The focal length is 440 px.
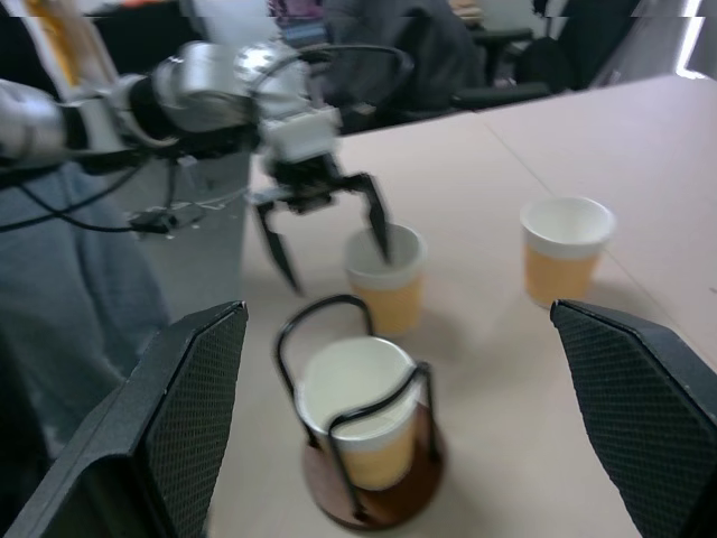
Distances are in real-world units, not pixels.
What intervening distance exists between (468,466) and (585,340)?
9.64 inches

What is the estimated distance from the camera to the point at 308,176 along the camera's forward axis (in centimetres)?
34.8

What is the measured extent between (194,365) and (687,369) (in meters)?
0.08

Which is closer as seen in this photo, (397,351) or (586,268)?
(397,351)

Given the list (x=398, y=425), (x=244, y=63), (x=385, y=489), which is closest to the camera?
(x=398, y=425)

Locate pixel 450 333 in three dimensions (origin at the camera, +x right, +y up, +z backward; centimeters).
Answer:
(8.7, -5.7, -39.4)

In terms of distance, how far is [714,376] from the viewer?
6.6 cm

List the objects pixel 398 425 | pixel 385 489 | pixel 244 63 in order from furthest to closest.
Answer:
pixel 244 63, pixel 385 489, pixel 398 425

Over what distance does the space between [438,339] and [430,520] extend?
5.93 inches

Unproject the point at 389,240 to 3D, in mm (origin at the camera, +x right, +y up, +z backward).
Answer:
(29, 23, -360)

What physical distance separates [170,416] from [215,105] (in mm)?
348

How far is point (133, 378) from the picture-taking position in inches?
2.71

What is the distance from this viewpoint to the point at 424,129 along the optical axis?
71.6 centimetres

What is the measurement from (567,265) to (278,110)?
0.865 ft

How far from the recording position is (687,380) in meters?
0.07

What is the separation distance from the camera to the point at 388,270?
0.39m

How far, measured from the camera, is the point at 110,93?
1.304 ft

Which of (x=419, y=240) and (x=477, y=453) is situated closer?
(x=477, y=453)

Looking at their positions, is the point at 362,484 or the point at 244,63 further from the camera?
the point at 244,63

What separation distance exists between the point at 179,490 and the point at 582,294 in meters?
0.40

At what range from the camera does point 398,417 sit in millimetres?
249

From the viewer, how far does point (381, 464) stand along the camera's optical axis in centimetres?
26.3

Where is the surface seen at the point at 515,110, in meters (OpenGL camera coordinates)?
(0.273, 0.267, -0.734)
